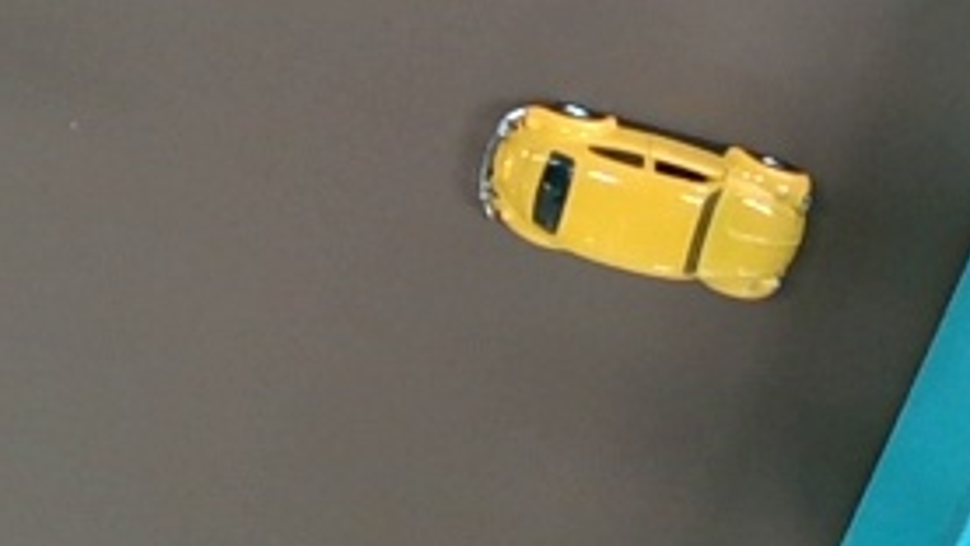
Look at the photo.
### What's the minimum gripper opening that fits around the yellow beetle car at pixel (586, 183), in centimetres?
4.5 cm

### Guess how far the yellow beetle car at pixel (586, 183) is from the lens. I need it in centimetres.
43.5 cm

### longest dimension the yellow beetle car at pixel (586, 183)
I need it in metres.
0.108 m

